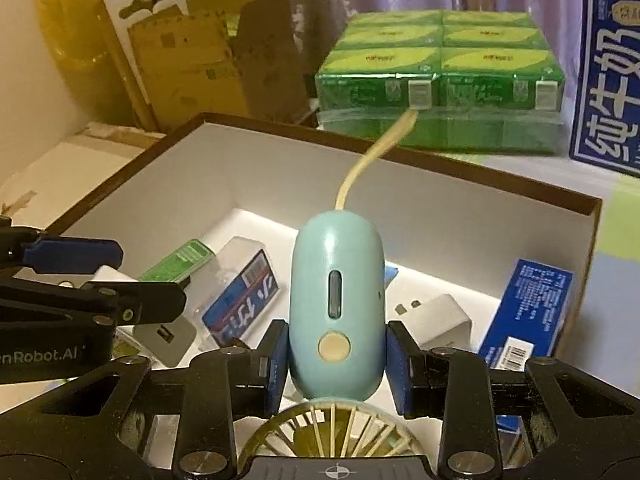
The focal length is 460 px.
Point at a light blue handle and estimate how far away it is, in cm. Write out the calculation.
Location: (339, 241)
Edge pixels: (290, 305), (384, 305)
Apparent span = 384 − 290 = 94 px
Real span ≈ 2.8 cm
Distance from the camera = focal length × real span / apparent span = 460 × 2.8 / 94 = 13.7 cm
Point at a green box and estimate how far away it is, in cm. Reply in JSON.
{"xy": [491, 76], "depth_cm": 42.9}
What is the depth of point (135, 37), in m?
1.146
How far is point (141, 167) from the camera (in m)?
0.364
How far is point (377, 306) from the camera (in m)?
0.134
